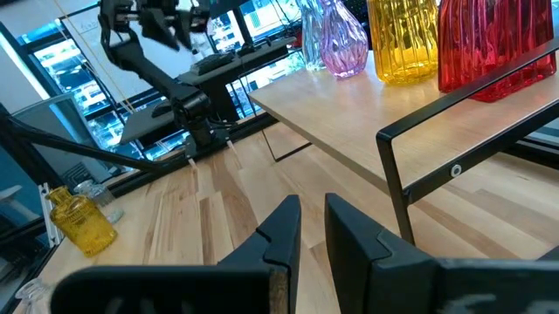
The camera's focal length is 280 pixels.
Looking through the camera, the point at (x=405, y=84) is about 272mm away.
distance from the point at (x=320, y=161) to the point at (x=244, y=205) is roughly 155mm
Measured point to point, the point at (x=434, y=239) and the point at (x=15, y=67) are 3857mm apart.
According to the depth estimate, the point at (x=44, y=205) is 620mm from the camera.
